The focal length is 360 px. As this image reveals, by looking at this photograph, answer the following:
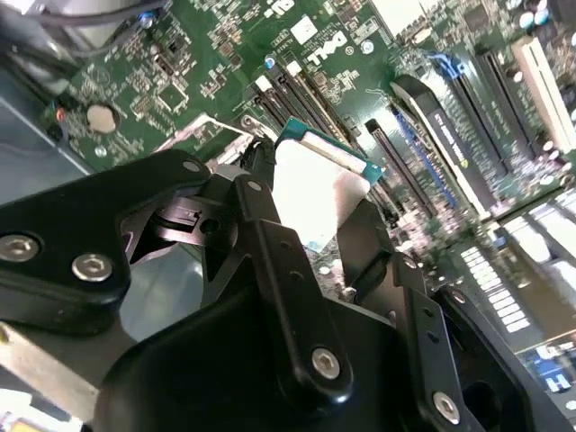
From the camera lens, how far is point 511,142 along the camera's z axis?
255 millimetres

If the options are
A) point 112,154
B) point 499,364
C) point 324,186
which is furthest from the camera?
point 112,154

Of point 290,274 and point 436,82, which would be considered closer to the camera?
point 290,274

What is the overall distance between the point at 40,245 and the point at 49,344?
1.8 cm

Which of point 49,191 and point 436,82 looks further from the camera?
point 436,82

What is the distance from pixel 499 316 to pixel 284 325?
223 millimetres

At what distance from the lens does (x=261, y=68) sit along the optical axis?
0.23 m

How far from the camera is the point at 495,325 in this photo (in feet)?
0.76

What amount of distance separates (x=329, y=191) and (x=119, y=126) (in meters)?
0.18

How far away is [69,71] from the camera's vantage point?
9.71 inches

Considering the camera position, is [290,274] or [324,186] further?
[324,186]

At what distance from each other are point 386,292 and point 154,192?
0.07 metres

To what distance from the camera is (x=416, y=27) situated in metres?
0.22

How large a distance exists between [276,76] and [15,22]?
181 mm

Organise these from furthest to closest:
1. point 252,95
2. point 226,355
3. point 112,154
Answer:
point 112,154 > point 252,95 > point 226,355

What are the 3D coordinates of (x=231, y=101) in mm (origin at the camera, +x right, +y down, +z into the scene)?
(-38, -77, 245)

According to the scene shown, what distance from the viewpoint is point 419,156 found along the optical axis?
0.26 m

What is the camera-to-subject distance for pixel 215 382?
0.06 meters

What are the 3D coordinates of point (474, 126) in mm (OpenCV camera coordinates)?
(130, -60, 246)

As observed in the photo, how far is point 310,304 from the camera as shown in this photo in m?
0.08

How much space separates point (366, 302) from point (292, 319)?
5.9 cm

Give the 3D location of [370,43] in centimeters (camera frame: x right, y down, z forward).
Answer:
(5.2, -10.6, 22.2)

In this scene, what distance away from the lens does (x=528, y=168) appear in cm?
26.5
